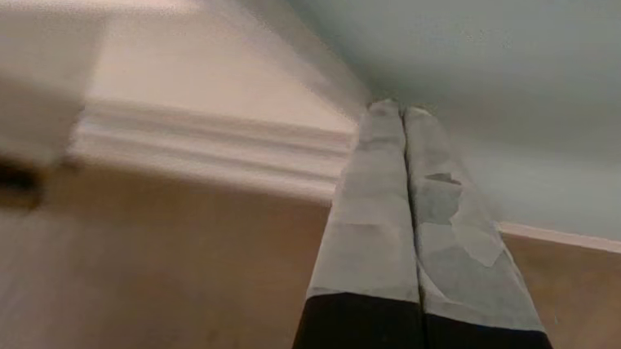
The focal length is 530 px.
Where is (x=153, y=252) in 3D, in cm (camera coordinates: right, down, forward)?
(-28.2, 13.9, 97.4)

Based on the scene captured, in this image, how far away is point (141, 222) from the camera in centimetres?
99.2

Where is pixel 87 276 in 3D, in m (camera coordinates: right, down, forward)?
(-0.411, 0.188, 1.011)

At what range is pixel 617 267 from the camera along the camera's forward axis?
71.4cm

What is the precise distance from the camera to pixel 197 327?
3.020 feet

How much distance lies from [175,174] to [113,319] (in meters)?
0.299

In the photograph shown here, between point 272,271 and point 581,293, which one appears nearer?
point 581,293

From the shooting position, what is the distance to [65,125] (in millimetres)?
970

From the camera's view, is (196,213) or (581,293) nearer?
(581,293)

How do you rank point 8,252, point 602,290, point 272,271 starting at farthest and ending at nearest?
point 8,252 > point 272,271 > point 602,290

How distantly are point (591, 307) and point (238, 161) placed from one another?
570 millimetres

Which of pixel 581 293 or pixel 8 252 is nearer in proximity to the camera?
pixel 581 293

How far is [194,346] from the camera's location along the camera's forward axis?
0.916 metres

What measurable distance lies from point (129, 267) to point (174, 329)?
145mm

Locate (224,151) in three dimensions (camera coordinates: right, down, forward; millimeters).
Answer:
(-140, -39, 873)

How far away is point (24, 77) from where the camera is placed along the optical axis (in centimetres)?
87.4

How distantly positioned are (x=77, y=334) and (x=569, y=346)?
2.735 ft

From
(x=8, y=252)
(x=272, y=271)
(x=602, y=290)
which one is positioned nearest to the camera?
(x=602, y=290)

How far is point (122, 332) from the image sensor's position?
96.7 cm

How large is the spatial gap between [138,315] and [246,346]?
21.5 centimetres

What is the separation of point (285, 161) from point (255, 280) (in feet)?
0.705

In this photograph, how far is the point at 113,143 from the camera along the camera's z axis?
957 mm

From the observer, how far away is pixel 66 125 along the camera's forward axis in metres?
0.971
